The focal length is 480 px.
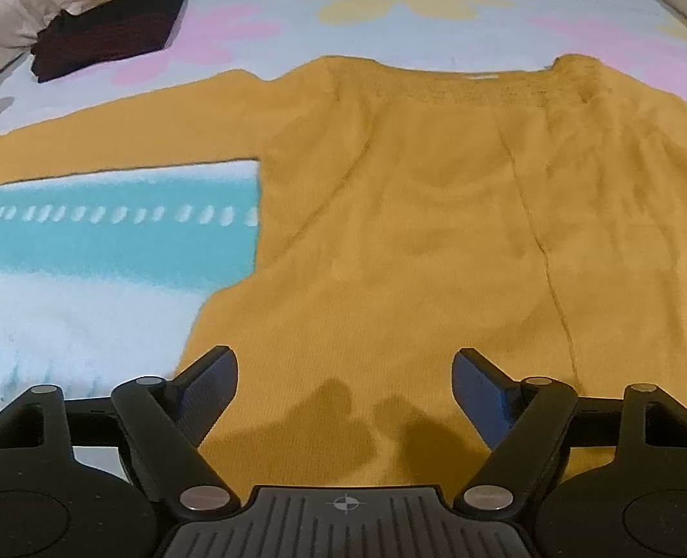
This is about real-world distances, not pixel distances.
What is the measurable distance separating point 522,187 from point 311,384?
19.7 centimetres

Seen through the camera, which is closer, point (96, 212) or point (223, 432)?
point (223, 432)

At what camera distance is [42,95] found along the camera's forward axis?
45.1 centimetres

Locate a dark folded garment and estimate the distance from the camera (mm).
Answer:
(113, 29), 503 mm

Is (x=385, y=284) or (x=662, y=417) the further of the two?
(x=385, y=284)

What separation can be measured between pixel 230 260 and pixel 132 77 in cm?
30.5

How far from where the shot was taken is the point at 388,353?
23.1cm

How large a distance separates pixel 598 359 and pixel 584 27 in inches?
20.00

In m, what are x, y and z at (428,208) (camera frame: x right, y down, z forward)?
(0.054, -0.044, 0.297)

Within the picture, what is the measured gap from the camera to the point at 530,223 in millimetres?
286

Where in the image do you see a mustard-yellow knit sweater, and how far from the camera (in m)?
[480,229], 0.283 m

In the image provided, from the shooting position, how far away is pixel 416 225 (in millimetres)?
287

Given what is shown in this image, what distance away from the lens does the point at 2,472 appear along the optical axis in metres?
0.059

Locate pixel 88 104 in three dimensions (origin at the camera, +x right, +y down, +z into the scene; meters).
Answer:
(-0.260, -0.173, 0.415)

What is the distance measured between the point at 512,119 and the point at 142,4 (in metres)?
0.543

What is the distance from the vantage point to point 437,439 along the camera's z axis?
202 millimetres

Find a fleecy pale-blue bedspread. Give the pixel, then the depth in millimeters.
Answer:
(48, 281), 266 millimeters

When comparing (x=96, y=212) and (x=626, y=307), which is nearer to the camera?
(x=626, y=307)

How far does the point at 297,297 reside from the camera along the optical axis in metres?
0.254

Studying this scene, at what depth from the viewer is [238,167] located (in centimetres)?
33.3
